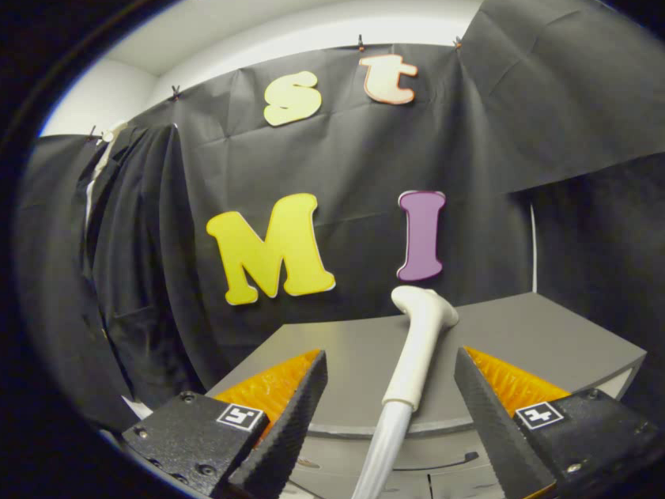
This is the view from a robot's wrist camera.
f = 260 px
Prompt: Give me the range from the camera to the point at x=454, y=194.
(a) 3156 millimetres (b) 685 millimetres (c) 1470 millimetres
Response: b

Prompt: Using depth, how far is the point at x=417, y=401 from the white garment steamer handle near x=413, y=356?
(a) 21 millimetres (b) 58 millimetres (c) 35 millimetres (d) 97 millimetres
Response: b

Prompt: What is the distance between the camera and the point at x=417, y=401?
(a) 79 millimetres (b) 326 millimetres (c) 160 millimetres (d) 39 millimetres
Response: c

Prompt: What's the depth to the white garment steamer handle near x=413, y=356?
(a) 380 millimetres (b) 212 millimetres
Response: b

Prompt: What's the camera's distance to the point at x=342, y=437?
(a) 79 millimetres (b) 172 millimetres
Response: b

